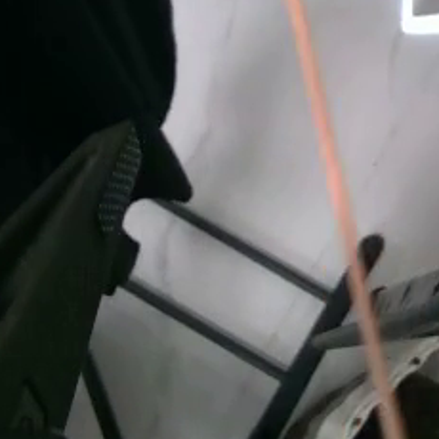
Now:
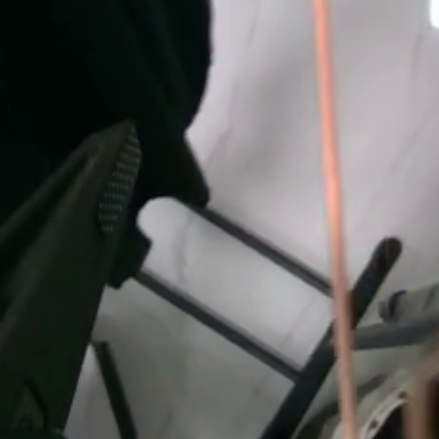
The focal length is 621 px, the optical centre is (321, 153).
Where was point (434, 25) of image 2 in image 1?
[405, 31]
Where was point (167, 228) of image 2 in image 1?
[149, 231]
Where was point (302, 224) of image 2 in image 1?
[282, 223]
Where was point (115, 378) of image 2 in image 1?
[98, 383]
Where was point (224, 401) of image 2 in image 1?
[210, 403]
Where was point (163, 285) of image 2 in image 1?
[145, 289]
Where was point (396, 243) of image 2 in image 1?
[378, 240]
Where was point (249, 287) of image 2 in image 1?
[232, 288]
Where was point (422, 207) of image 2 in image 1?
[401, 205]
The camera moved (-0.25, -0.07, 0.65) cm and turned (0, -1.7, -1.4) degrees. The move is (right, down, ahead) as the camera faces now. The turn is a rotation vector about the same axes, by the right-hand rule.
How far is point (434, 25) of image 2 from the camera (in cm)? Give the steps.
Match in image 1: (405, 31)
Lens distortion: small
With the camera's turn undone = (405, 31) rotated by (0, 1.7, 1.4) degrees = (427, 33)
Disparity in y = 33 - 25 = 8 px, too small to triangulate
Depth by eye ~ 122.1 cm
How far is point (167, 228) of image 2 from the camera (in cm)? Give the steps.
Match in image 1: (149, 231)
Lens distortion: small
With the camera's turn undone = (149, 231) rotated by (0, 1.7, 1.4) degrees = (167, 226)
Disparity in y = 226 - 228 = -2 px, too small to triangulate
Depth by eye ~ 105.9 cm
